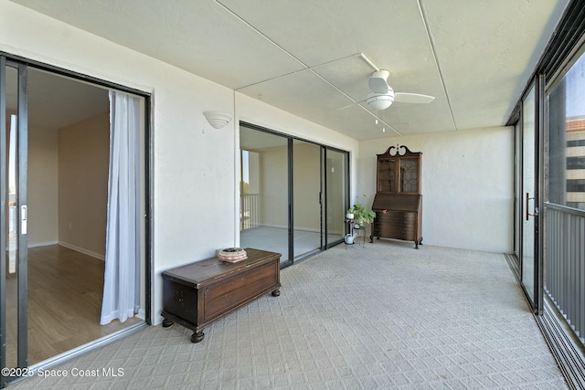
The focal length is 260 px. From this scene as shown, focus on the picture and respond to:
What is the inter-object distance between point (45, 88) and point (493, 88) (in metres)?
5.08

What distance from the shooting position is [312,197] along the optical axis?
16.4 ft

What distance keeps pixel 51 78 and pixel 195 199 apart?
78.7 inches

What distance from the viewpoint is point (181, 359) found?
6.19ft

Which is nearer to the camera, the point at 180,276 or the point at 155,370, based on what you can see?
the point at 155,370

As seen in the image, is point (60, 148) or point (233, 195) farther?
point (60, 148)

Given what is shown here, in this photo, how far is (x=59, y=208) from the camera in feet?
17.6

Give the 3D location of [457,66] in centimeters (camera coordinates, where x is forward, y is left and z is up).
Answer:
(242, -151, 118)

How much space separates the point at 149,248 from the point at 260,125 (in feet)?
6.53

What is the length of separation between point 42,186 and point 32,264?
199 cm

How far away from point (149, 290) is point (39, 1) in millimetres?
2175

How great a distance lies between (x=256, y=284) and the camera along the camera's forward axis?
2.69 m

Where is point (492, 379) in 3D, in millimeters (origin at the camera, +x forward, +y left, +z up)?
(1672, -1264, -1168)

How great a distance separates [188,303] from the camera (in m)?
2.16

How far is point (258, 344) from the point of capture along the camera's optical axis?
2.06 meters

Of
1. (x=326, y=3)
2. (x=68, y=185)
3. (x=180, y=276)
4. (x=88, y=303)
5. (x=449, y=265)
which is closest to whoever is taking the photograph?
(x=326, y=3)

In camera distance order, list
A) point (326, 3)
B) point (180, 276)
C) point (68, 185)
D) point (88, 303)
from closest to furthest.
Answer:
point (326, 3), point (180, 276), point (88, 303), point (68, 185)

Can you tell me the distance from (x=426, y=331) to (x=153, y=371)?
2.12 m

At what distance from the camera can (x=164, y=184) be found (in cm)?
240

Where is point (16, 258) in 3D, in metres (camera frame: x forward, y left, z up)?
(1.68, 1.75, -0.40)

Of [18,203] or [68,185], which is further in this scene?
[68,185]

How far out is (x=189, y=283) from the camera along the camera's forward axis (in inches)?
83.7

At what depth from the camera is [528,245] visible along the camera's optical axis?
119 inches
